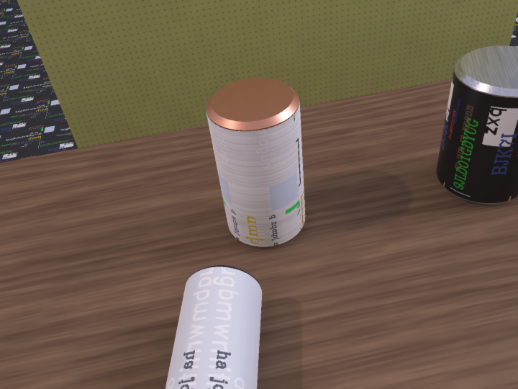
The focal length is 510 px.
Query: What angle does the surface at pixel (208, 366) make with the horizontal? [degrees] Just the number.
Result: 5
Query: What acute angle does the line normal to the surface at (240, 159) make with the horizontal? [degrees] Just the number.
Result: 0
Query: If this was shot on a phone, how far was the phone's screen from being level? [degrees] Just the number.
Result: 49
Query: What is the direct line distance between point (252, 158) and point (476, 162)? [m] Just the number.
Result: 0.18
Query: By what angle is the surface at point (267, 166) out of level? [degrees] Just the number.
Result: 90
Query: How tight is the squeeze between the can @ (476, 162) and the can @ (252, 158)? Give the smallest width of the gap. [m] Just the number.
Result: 0.12
